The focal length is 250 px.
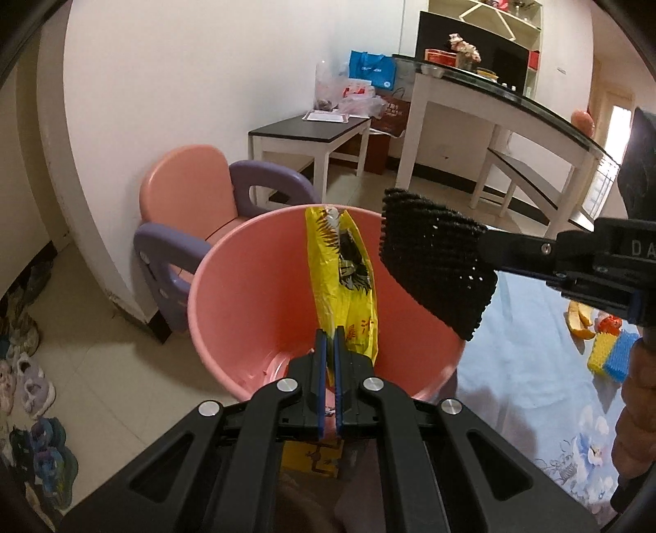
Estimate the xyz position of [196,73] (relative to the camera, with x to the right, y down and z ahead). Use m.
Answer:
(-0.352, -0.523, 0.444)

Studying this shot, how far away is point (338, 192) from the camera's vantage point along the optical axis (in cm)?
142.7

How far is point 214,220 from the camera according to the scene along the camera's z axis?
0.62 m

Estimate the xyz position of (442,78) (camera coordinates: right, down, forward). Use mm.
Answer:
(298, -503, 470)

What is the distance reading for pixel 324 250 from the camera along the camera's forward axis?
124mm

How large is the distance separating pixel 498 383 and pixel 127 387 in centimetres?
86.7

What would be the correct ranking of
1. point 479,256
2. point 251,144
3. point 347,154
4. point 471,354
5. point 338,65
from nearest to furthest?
point 479,256, point 471,354, point 251,144, point 338,65, point 347,154

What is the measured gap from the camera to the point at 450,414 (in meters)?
0.06

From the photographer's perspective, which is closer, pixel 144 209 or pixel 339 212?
pixel 339 212

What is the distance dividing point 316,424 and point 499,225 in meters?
1.78

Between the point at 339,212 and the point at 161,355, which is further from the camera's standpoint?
the point at 161,355

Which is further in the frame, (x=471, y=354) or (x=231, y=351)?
(x=231, y=351)

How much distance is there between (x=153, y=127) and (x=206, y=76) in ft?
0.75

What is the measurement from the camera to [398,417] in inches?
2.40

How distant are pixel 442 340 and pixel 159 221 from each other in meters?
0.53

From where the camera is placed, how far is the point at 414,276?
0.14m

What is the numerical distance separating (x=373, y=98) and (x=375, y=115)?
0.11 metres

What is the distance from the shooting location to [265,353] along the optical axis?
0.30m

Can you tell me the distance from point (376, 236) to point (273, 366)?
20.0cm

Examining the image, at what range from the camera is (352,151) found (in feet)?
5.31

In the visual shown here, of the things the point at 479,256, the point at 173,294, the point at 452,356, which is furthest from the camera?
the point at 173,294

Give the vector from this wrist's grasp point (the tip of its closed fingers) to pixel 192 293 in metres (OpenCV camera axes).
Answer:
(-0.102, -0.018, 0.039)

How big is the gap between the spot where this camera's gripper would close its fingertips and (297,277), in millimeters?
175

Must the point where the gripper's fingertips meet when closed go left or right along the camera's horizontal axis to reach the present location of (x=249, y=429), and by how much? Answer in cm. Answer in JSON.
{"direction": "left", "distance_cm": 2.1}

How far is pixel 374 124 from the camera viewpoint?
4.849 ft

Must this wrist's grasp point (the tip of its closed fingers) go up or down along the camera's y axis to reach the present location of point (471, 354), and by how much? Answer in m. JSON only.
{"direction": "down", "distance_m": 0.035}

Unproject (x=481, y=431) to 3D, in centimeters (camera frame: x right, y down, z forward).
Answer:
(4.4, 4.6, 5.2)
